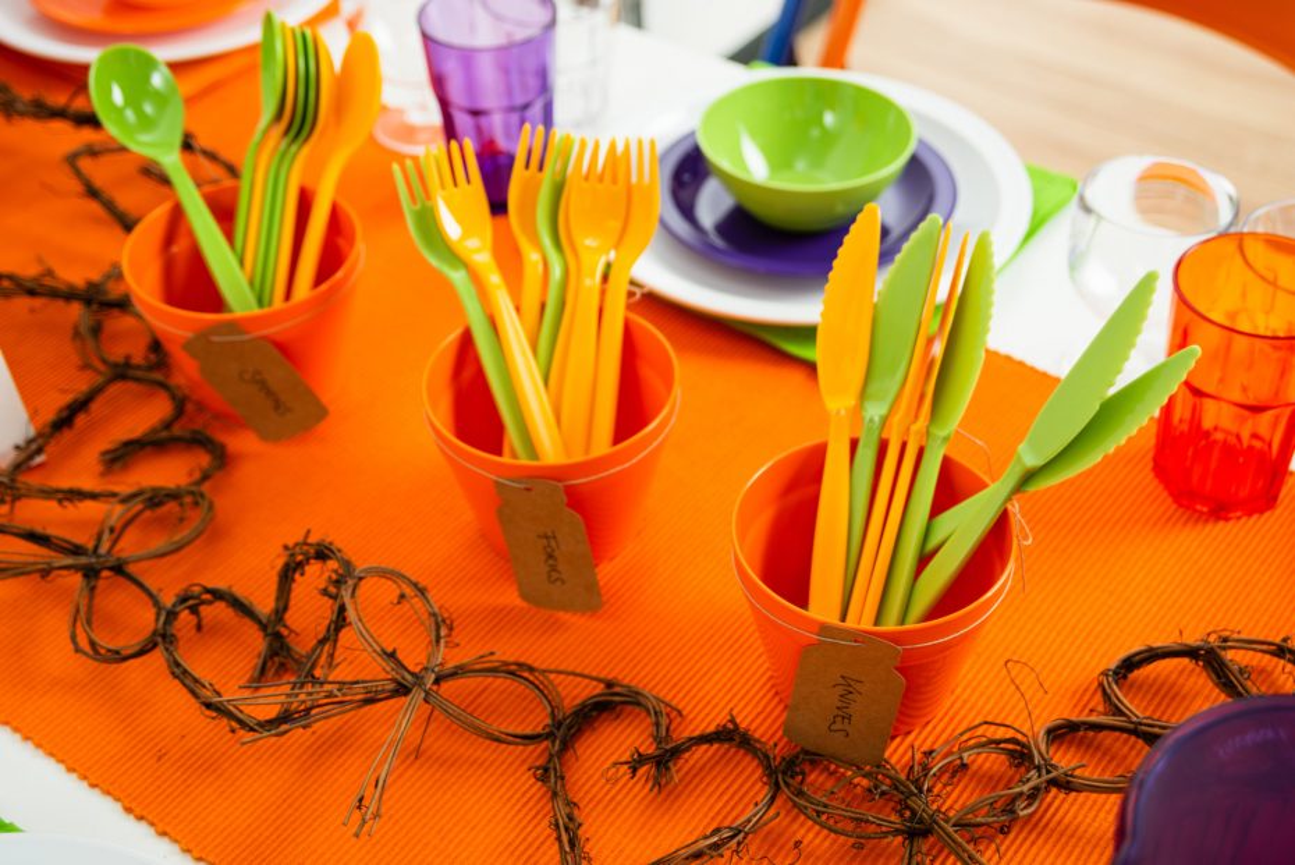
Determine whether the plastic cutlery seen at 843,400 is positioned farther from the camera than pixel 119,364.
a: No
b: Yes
a
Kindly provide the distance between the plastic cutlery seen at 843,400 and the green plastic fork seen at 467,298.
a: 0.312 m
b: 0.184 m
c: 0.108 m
b
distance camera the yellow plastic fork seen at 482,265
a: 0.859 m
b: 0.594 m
a
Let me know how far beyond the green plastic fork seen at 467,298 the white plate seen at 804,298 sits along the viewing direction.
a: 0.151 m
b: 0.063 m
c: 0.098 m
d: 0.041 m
a
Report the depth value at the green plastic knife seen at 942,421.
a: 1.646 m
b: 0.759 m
b
